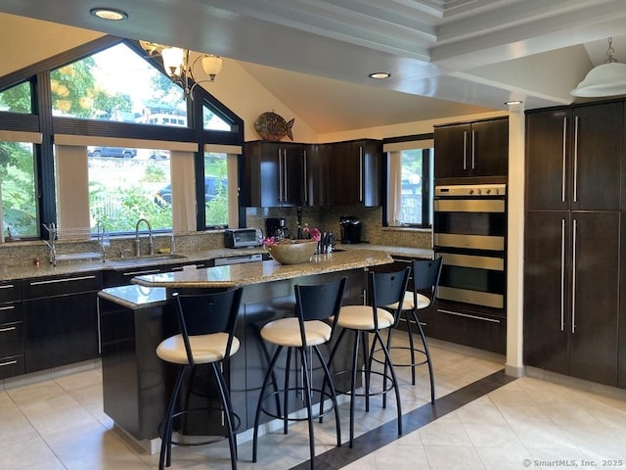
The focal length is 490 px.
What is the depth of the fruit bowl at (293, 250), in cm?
334.4
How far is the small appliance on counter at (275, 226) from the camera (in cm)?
634.0
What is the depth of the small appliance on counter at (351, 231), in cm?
624.2
